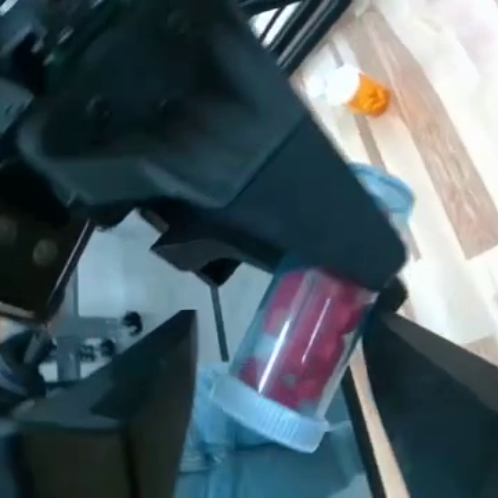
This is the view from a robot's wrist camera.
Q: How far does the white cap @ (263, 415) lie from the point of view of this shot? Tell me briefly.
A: About 92 millimetres from the camera.
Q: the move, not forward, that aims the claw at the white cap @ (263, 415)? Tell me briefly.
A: Shift it 5 millimetres to the left and 8 millimetres down.
